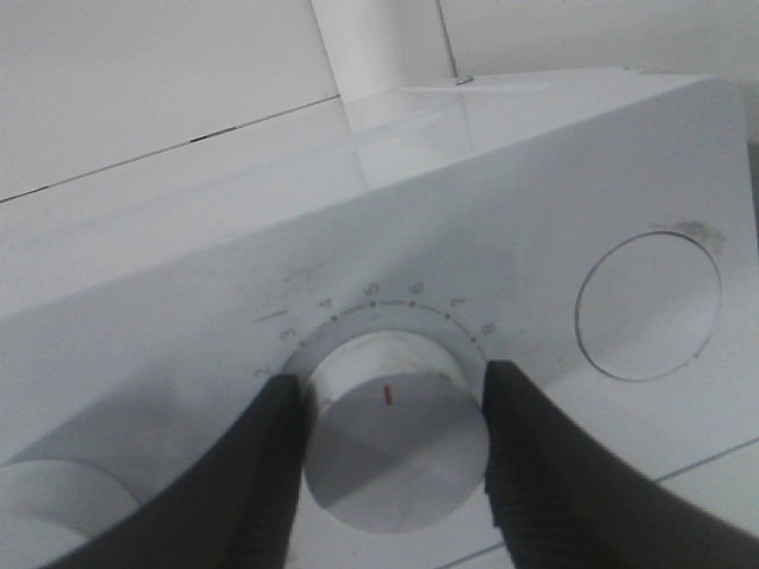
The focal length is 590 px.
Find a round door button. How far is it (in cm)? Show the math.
Pixel: (650, 306)
Edges: (648, 232), (648, 379)
Size in pixels = 379 - 232 = 147 px
Actual size ≈ 3.5 cm
Distance from the camera = focal length * actual size / size in pixels = 590 * 3.5 / 147 = 14.0 cm
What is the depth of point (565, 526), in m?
0.073
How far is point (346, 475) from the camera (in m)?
0.112
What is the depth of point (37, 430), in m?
0.118
